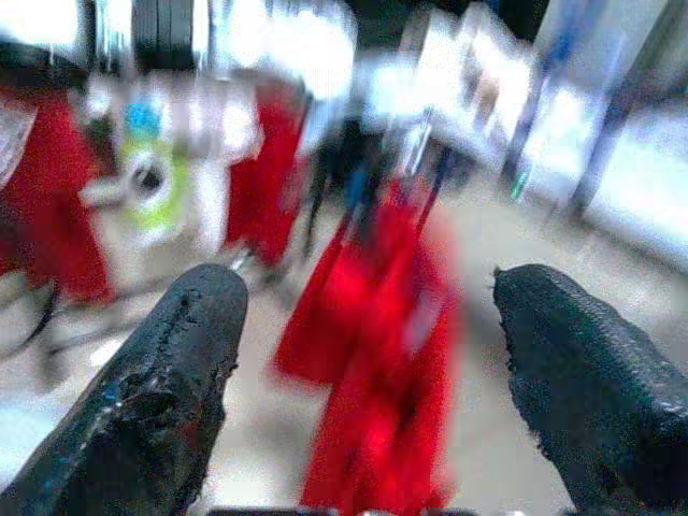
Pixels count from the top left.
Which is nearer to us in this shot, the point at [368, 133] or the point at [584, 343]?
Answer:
the point at [584, 343]
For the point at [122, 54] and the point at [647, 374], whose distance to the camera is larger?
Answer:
the point at [122, 54]
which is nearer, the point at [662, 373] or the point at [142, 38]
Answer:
the point at [662, 373]
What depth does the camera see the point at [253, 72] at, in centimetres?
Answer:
29.4 cm
